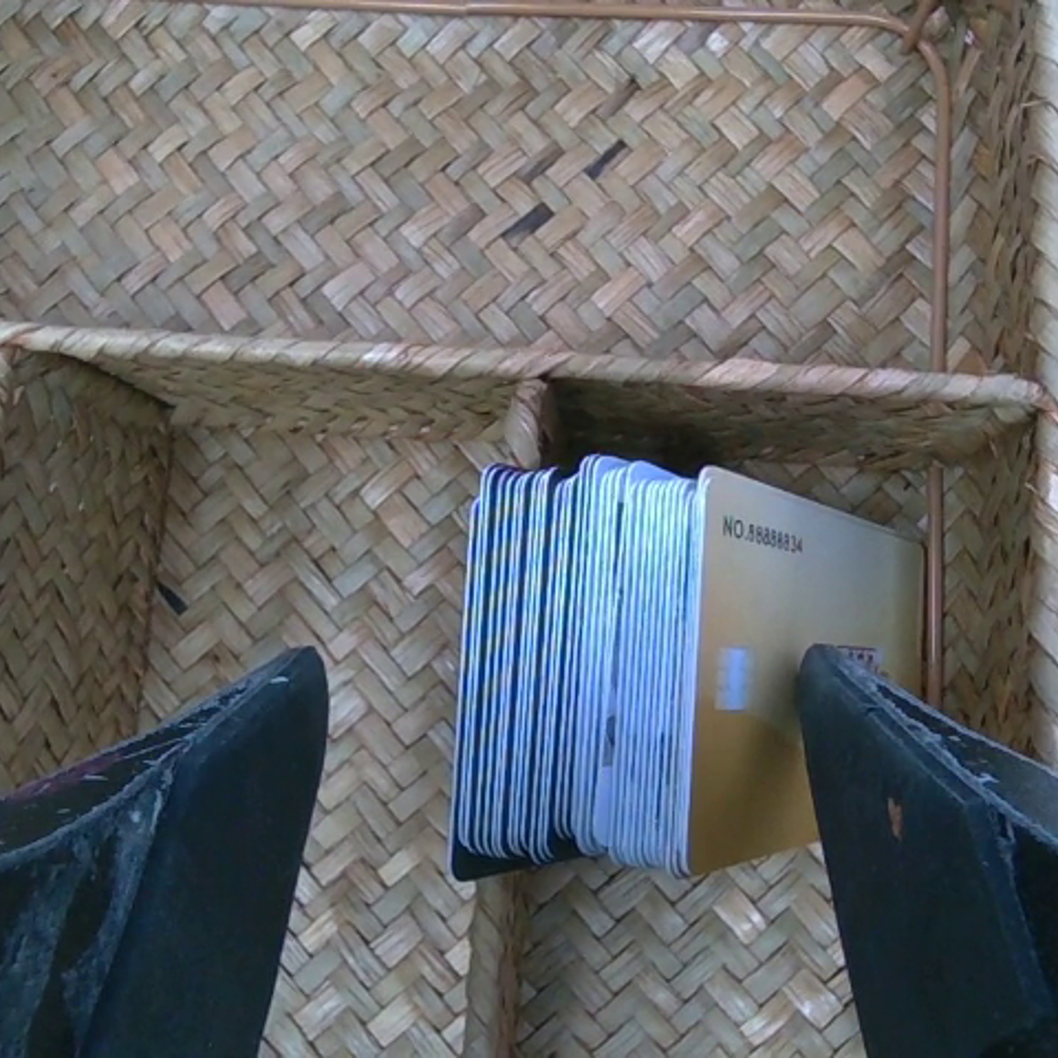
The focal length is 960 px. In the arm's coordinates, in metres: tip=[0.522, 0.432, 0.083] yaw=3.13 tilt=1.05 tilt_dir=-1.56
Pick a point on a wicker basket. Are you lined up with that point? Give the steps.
Wicker basket: pixel (576, 236)
Spot straight below the gripper: (561, 666)
Offset right in the image ≈ 0.001 m
Offset up in the image ≈ 0.096 m
Image right, in the arm's axes = (cos(yaw), sin(yaw)) = (cos(3.13), sin(3.13)) = (-1.000, 0.012)
Image up, in the arm's axes = (-sin(yaw), cos(yaw)) = (-0.012, -1.000)
Move = offset right × image right + offset up × image up = 0.001 × (-1.000, 0.012) + 0.096 × (-0.012, -1.000) = (-0.002, -0.096) m
Goal = tip + move = (0.522, 0.432) + (-0.002, -0.096) = (0.520, 0.336) m
Length of the move = √((-0.002)² + (-0.096)²) = 0.096 m
Lined up (within 0.02 m)? 0.096 ≥ 0.02, so no
